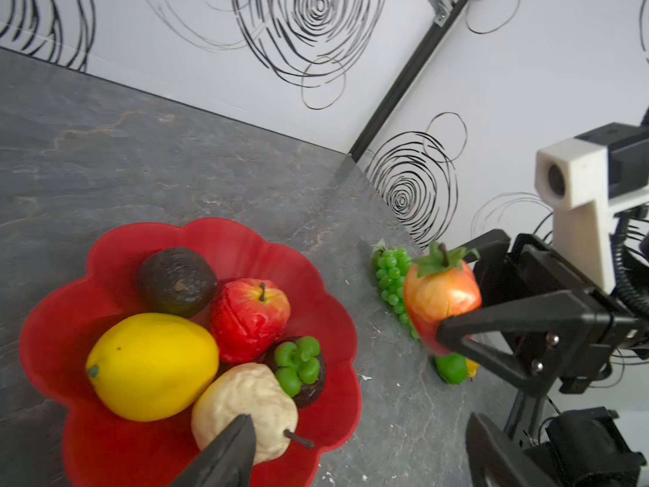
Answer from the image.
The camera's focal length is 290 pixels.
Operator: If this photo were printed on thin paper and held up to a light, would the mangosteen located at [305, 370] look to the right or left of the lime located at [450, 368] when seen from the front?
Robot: left
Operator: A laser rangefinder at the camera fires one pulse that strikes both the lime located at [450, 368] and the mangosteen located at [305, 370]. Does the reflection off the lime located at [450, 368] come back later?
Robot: yes
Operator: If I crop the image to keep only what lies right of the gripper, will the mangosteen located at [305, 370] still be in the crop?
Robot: no
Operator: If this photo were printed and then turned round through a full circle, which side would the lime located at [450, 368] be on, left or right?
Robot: right
